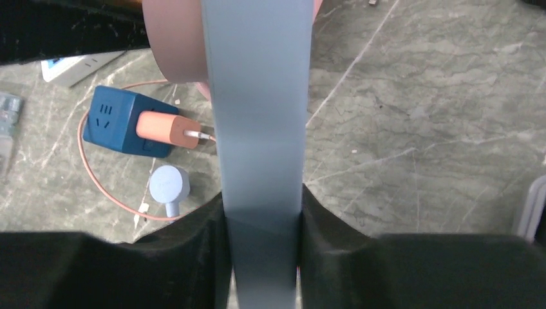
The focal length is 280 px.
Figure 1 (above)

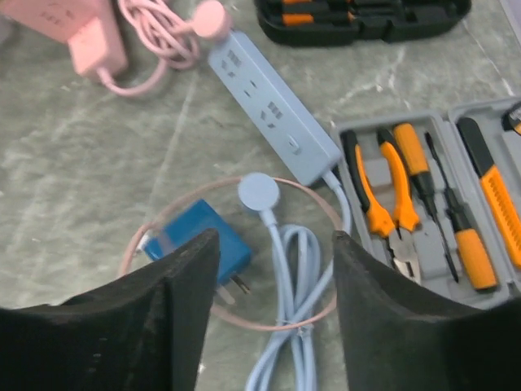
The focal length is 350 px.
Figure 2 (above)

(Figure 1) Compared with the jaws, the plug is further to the left in the image.
